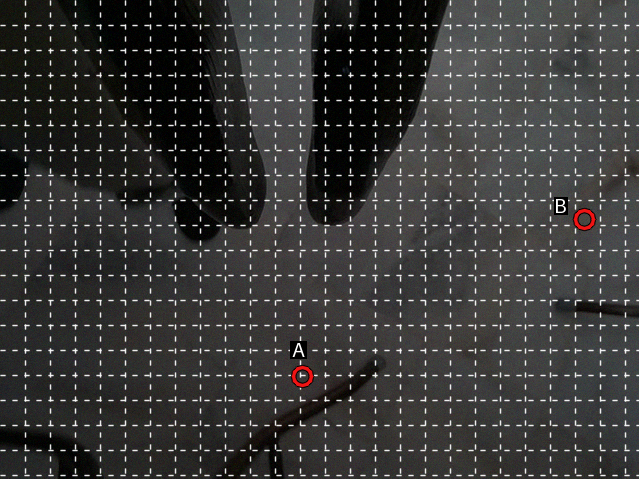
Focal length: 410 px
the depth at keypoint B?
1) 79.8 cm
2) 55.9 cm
1)
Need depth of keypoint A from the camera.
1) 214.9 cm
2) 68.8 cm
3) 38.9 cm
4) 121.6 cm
2)
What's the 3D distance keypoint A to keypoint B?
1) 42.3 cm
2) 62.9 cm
2)
